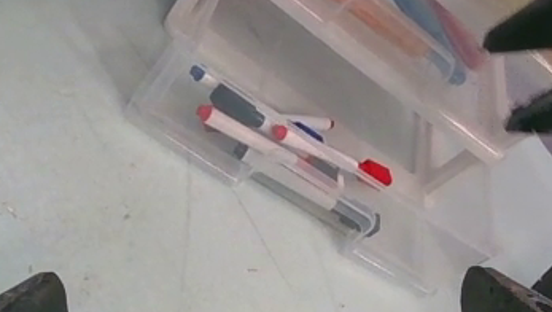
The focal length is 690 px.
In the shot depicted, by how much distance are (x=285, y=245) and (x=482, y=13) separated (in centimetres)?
17.6

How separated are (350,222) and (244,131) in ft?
0.301

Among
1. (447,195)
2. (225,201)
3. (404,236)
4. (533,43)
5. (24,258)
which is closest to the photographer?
(24,258)

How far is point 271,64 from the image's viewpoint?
479 millimetres

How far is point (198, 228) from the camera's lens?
14.44 inches

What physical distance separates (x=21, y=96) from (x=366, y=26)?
20.6cm

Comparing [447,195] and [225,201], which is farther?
[447,195]

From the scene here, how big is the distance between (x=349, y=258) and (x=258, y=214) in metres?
0.070

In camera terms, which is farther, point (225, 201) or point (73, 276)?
point (225, 201)

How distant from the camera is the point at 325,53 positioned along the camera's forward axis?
0.524 m

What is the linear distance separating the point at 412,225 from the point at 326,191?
0.318ft

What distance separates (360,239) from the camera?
0.434m

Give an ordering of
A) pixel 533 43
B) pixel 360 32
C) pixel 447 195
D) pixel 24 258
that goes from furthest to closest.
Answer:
pixel 447 195, pixel 360 32, pixel 533 43, pixel 24 258

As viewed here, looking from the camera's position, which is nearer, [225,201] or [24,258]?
[24,258]

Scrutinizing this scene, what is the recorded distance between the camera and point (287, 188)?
42.8 centimetres

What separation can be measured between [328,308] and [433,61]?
16.8 centimetres

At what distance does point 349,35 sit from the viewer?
0.420m

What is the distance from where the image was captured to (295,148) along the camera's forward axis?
41.2cm

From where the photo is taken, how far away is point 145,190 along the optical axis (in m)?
0.361

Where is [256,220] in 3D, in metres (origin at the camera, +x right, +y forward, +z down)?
(-0.011, 0.398, 0.038)

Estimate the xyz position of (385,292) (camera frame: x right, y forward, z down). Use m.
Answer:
(0.070, 0.431, 0.087)

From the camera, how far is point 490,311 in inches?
5.05

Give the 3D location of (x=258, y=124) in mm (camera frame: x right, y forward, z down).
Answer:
(-10, 400, -17)
